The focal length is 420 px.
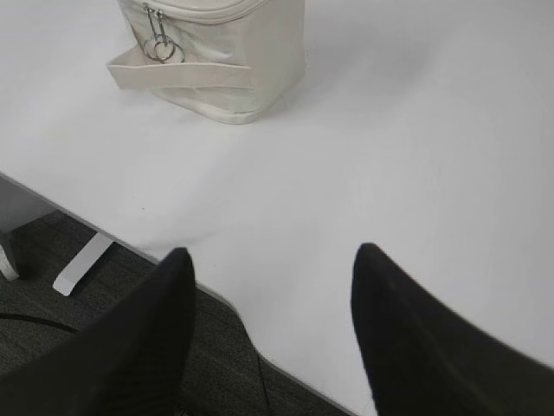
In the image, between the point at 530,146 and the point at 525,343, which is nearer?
the point at 525,343

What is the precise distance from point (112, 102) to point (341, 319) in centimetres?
35.2

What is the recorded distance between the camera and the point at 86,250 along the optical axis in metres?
1.186

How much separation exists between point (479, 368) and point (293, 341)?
24.9 cm

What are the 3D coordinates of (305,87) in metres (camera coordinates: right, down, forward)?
(0.030, -0.116, 0.469)

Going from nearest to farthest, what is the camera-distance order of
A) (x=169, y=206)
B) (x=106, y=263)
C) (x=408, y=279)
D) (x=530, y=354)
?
1. (x=408, y=279)
2. (x=530, y=354)
3. (x=169, y=206)
4. (x=106, y=263)

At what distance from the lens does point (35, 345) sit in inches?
42.28

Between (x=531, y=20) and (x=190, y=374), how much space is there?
3.111ft

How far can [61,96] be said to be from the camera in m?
0.500

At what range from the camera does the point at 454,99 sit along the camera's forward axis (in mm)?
434

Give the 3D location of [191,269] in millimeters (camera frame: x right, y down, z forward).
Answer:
(-23, 21, 114)

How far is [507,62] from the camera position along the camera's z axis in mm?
461

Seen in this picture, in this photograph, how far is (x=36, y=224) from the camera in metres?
1.300

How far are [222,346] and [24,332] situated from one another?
0.518 meters

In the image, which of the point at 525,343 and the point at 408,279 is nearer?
the point at 408,279

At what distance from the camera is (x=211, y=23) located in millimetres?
344

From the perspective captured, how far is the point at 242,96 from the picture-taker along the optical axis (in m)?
0.414

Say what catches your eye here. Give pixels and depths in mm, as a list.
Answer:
- metal table leg [78,260]: 1170 mm
